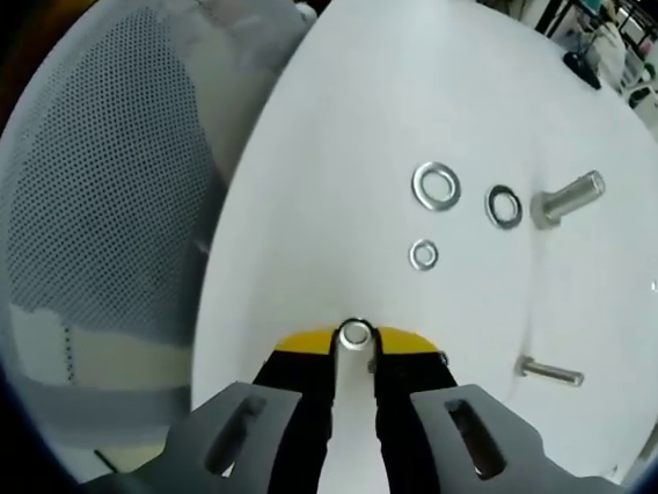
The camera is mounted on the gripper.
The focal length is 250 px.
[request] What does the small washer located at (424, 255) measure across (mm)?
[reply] Somewhere near 20 mm.
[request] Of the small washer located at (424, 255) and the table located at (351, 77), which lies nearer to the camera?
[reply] It's the small washer.
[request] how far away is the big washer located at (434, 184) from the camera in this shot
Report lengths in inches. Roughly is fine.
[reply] That's 6 in.
